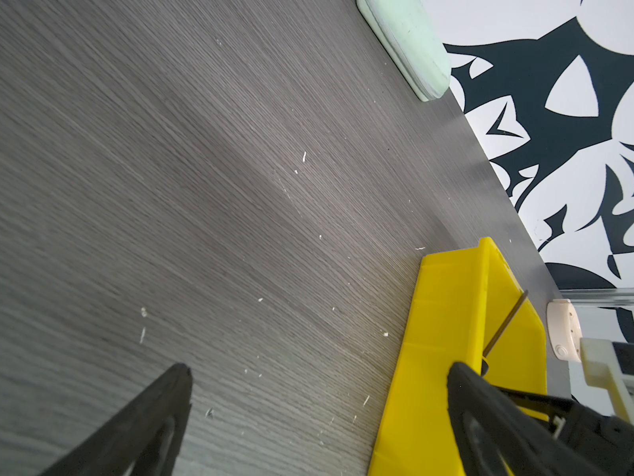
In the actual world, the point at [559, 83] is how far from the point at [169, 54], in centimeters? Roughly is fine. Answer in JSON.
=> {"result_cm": 62}
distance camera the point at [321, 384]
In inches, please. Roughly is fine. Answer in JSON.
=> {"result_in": 8}
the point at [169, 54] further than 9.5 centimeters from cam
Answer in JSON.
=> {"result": true}
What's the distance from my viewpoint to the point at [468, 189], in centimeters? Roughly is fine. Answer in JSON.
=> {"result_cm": 47}
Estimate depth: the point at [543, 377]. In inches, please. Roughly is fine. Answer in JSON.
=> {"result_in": 12}
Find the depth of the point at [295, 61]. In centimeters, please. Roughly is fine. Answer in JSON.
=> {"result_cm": 24}
